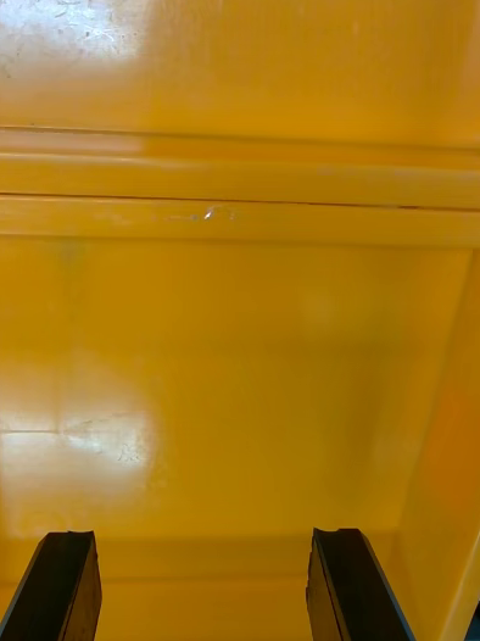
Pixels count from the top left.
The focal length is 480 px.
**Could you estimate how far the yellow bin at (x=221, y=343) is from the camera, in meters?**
0.276

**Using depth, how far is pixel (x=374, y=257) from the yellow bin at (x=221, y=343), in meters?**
0.097

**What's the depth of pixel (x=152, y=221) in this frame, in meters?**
0.180

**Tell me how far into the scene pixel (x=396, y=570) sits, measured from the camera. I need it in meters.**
0.357

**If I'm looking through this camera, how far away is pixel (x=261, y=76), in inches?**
8.8

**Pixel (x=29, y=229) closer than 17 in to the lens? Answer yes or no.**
Yes

